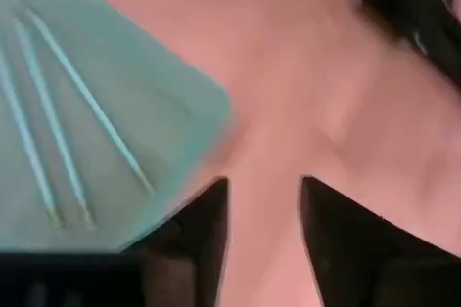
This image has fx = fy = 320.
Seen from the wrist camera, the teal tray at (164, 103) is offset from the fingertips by 0.075 metres to the left.
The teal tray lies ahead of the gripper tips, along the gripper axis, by 0.182 metres.
